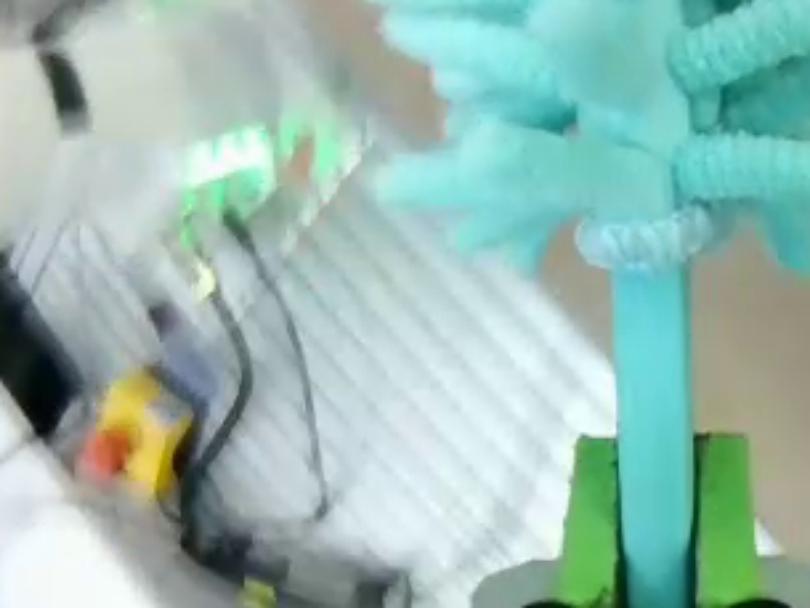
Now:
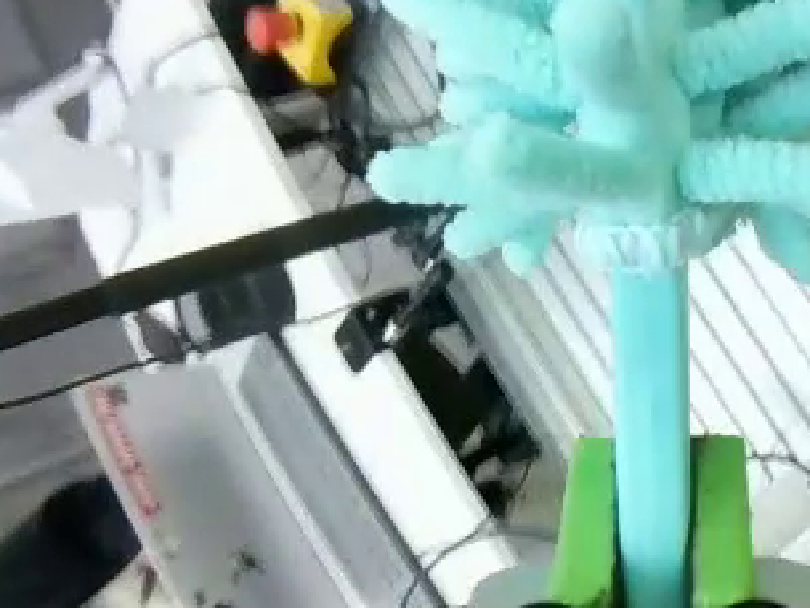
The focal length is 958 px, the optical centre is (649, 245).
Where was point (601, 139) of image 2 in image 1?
moved
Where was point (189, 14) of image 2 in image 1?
out of view
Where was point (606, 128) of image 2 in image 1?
moved
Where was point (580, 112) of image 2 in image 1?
moved
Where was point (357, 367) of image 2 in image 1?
out of view
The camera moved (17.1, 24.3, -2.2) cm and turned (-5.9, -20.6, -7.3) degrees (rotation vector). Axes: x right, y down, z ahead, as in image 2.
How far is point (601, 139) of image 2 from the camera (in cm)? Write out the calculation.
In image 1: it moved, so can't triangulate
Estimated depth ~ 9.9 cm
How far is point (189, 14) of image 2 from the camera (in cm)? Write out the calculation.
In image 1: out of view, so can't triangulate
Estimated depth ~ 88.6 cm
